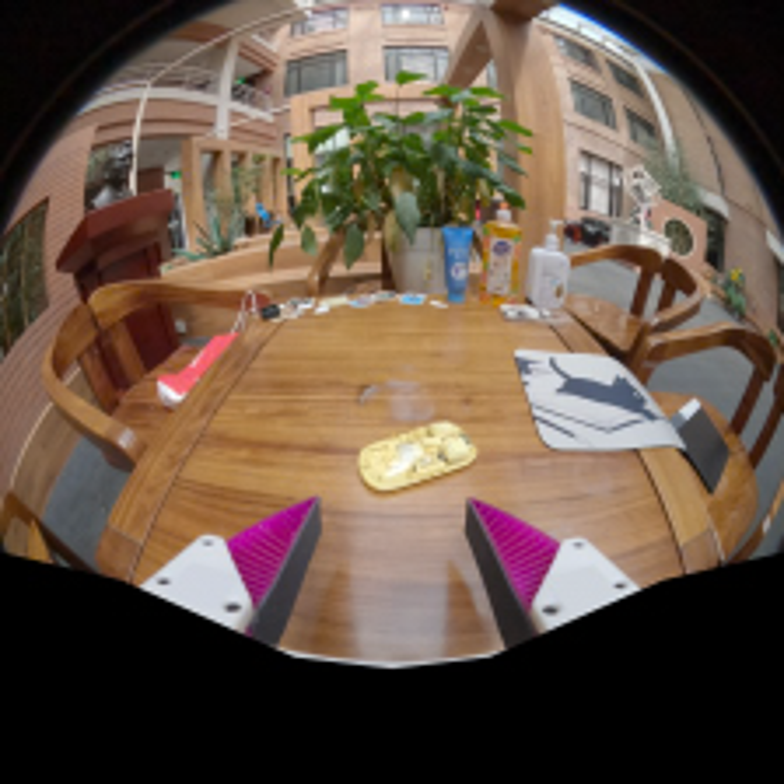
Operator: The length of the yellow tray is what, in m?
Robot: 0.103 m
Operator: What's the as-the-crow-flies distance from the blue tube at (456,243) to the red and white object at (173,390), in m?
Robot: 0.698 m
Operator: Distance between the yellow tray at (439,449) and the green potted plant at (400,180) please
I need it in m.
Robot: 0.892 m
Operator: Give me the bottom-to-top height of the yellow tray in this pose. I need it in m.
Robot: 0.019 m
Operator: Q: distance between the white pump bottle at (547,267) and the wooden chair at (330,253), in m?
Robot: 0.802 m
